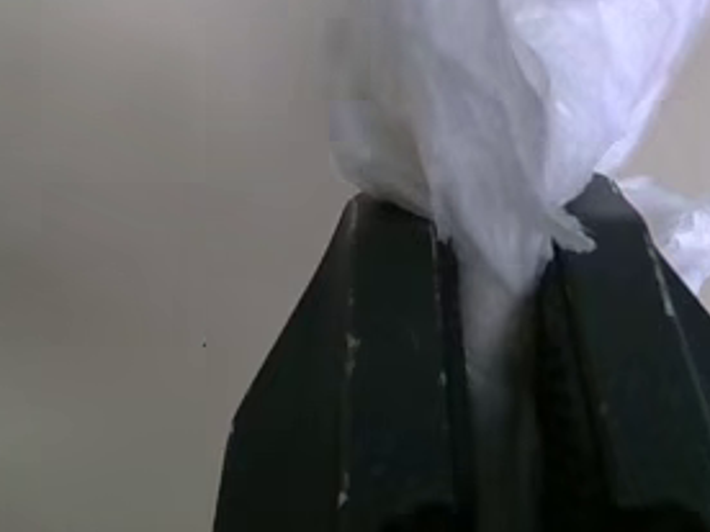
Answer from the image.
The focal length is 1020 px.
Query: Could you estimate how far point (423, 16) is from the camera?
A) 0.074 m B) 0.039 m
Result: A
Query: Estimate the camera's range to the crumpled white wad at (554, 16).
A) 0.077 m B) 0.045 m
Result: A
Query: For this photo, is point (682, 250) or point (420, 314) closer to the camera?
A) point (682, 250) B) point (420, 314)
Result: B
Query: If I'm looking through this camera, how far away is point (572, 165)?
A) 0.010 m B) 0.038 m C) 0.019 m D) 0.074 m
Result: D
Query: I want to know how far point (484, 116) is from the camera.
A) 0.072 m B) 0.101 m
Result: A
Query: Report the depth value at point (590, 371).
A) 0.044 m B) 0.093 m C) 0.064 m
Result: C
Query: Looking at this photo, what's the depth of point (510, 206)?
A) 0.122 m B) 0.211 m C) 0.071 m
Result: C
